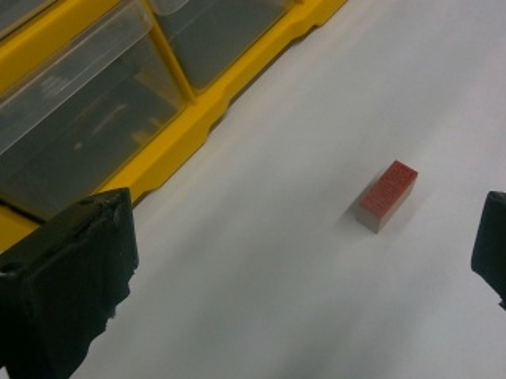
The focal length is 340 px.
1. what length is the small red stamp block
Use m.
It's about 0.040 metres long.
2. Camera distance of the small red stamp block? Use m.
I'd estimate 0.182 metres.
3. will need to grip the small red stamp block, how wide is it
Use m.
roughly 0.017 metres
